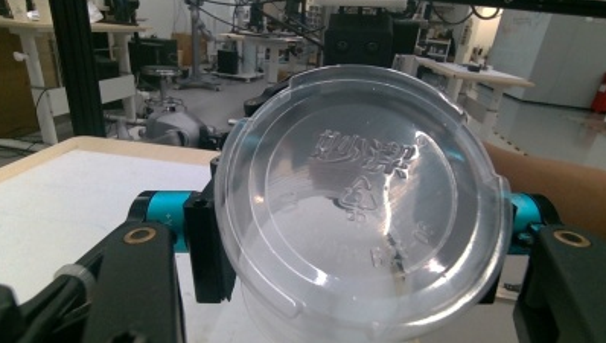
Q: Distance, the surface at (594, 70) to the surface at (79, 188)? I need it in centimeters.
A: About 601.6 centimeters.
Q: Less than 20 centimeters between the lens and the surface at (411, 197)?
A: Yes.
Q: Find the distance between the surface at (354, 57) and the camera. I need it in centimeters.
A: Looks like 21.8 centimeters.
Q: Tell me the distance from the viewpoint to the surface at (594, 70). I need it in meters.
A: 4.446 meters from the camera.
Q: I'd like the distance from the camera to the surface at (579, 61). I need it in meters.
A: It's roughly 4.427 meters from the lens.
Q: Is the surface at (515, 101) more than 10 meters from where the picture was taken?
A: No.
